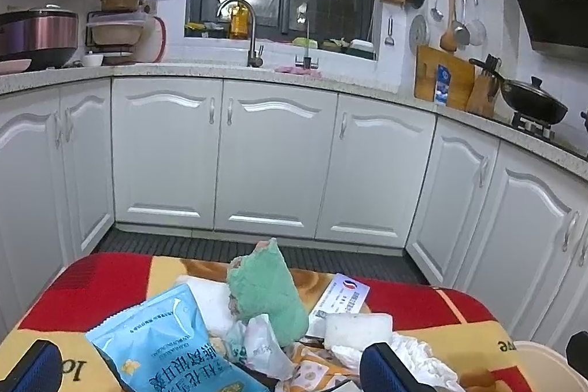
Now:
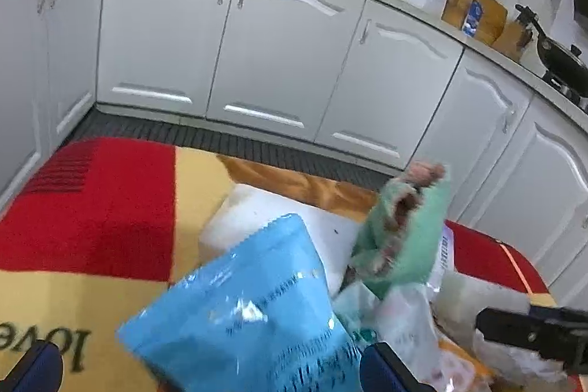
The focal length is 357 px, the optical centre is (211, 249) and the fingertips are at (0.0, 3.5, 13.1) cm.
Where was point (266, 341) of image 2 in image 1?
[152, 337]
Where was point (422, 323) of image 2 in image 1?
[268, 338]
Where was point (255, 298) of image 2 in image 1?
[149, 318]
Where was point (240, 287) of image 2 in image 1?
[145, 314]
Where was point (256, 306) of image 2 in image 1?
[147, 322]
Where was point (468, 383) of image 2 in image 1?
[320, 379]
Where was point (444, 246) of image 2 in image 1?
[352, 299]
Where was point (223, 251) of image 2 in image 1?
[146, 302]
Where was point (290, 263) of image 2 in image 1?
[173, 305]
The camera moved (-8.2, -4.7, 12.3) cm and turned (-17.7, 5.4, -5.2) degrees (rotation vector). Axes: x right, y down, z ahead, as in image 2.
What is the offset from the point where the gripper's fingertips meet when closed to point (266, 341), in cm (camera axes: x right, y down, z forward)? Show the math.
In image 1: (152, 337)
Lens distortion: small
Corrected for the turn = (152, 337) rotated by (17.7, -5.4, 5.2) degrees = (116, 218)
Parallax in x = 116 - 266 = -150 px
Pixels from centre = 116 - 211 = -95 px
Depth = (focal length * move right - pixels from centre * move ahead) / parallax = (357 * (-8.2) - (-95) * 12.3) / (-150) = (-2927.4 - (-1168.5)) / (-150) = -1758.9 / (-150) = 11.7 cm
Right of the camera = (x - centre x) * depth / focal length = (266 - 211) * 11.7 / 357 = 1.8 cm
Down from the camera = (y - centre y) * depth / focal length = (341 - 249) * 11.7 / 357 = 3.0 cm
Offset = (right, down, depth) - fingertips = (1.8, 3.0, 11.7) - (0.0, 3.5, 13.1) = (1.8, -0.5, -1.4) cm
Between the fingers? yes
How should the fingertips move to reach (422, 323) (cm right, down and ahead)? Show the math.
In image 1: (268, 338)
Lens distortion: too large to triangulate
Depth by eye: about 14.3 cm
Right of the camera: about 9.8 cm
Down from the camera: about 3.5 cm
Offset = (right, down, depth) - fingertips = (9.8, 3.5, 14.3) - (0.0, 3.5, 13.1) = (9.8, 0.0, 1.2) cm
Between the fingers? no
